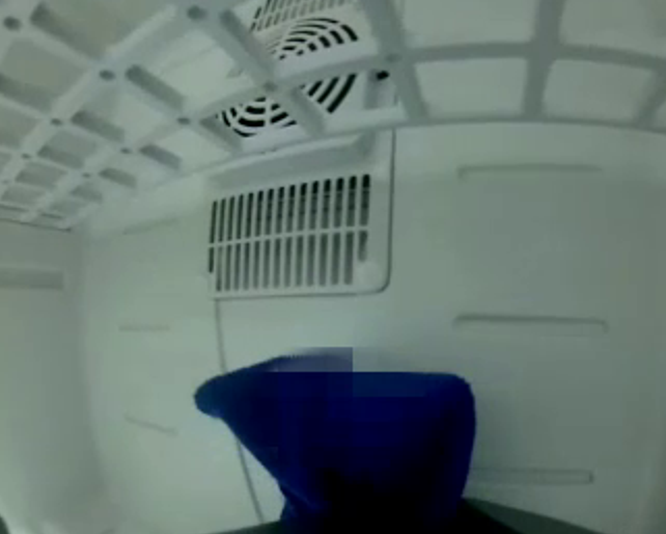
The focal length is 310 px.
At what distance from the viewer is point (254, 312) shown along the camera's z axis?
151mm

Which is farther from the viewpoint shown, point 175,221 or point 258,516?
point 175,221

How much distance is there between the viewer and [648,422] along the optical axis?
0.07 meters

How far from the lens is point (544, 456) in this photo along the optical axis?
3.26 inches

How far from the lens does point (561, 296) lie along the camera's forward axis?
92 millimetres

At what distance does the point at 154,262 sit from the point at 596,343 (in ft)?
0.74

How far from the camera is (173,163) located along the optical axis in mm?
142

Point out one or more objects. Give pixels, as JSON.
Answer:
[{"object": "blue cloth", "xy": [374, 445]}]

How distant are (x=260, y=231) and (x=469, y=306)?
0.10 meters

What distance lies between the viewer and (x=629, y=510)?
5.9 cm

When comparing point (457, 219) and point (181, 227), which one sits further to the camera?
point (181, 227)

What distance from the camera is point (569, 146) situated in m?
0.10

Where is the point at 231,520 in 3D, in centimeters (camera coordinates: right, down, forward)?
(-6.6, 13.2, 14.1)

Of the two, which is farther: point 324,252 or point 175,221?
point 175,221

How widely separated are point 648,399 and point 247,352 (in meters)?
0.17

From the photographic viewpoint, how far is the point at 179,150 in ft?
0.62

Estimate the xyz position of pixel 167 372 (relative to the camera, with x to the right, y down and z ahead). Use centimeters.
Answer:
(-9.8, 5.5, 17.3)

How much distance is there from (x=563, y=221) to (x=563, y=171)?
0.067 ft
